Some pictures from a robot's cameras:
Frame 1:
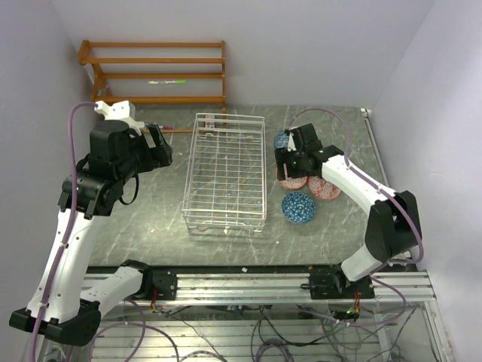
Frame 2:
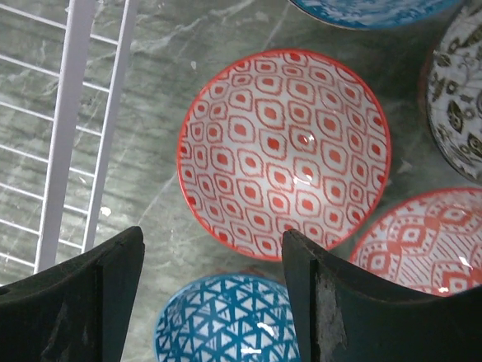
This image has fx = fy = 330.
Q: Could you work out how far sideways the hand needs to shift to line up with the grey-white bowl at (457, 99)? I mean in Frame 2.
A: right: 15.2 cm
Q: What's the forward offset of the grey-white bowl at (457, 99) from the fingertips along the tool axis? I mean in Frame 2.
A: 9.6 cm
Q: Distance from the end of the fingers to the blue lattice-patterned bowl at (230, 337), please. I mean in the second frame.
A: 15.4 cm
